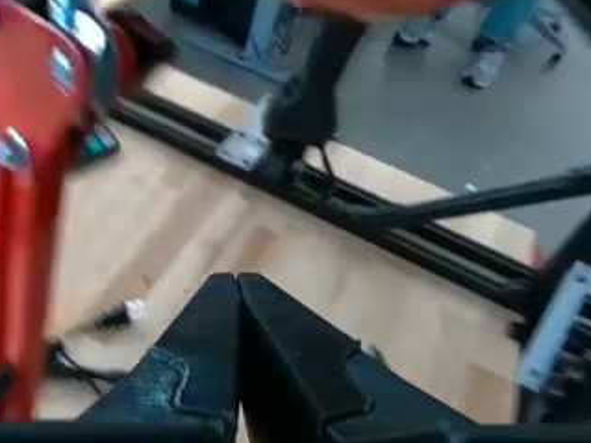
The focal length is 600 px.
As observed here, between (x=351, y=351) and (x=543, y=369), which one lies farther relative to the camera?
(x=543, y=369)

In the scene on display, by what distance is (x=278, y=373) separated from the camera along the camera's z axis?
76 millimetres

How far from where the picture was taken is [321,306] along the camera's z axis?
73.9 centimetres

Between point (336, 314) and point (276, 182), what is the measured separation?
0.208 meters

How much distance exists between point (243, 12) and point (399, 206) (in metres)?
1.908

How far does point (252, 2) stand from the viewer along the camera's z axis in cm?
245.3

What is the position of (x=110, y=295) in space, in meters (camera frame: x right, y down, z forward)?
(-0.209, 0.084, 0.655)

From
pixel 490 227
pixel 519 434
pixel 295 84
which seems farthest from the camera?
pixel 490 227

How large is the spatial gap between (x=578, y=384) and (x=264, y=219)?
16.64 inches

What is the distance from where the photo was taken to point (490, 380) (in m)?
0.738

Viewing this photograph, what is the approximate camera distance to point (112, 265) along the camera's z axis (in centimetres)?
68.4

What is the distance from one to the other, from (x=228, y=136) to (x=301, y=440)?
0.844 meters

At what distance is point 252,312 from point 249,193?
0.758 metres

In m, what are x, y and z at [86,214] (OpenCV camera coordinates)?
(-0.264, -0.009, 0.727)

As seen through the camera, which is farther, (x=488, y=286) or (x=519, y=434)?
(x=488, y=286)

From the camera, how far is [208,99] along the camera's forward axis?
96.6cm

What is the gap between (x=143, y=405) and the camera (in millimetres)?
60

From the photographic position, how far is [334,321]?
729mm

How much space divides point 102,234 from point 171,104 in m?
0.285

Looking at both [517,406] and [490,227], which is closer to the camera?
[517,406]

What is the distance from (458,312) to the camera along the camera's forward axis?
0.801 m

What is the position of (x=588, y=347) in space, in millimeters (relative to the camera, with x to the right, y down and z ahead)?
(356, 155, 824)

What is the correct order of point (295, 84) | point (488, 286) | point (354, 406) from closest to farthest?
point (354, 406)
point (295, 84)
point (488, 286)
